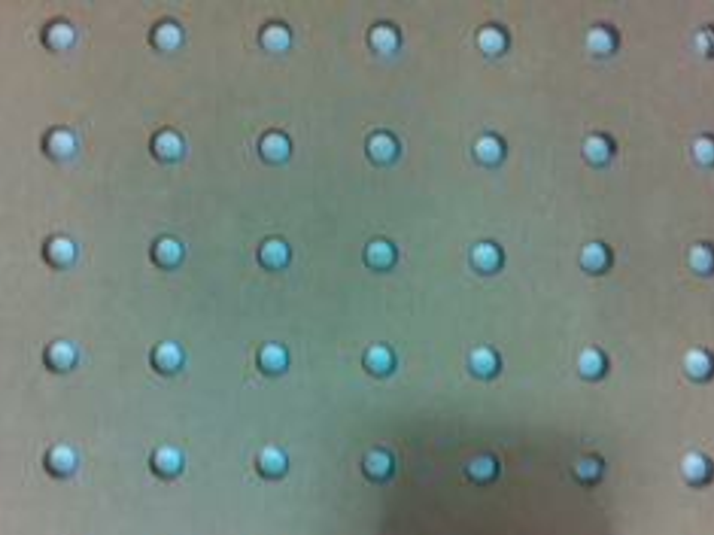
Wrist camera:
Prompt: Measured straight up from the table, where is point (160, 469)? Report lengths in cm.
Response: It's 0 cm up.

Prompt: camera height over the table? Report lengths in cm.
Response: It's 22 cm up.

